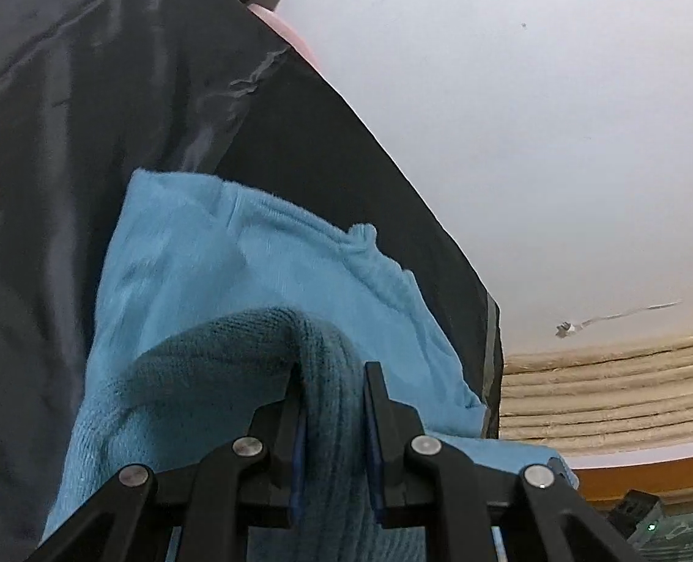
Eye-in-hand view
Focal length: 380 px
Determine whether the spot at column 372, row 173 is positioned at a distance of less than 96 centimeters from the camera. Yes.
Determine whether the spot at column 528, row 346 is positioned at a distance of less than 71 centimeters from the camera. No.
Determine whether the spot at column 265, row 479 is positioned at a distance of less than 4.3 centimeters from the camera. No.
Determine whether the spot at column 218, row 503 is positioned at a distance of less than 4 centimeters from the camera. No.
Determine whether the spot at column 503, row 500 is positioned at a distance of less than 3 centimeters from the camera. No.
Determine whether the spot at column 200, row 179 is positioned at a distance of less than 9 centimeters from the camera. No.
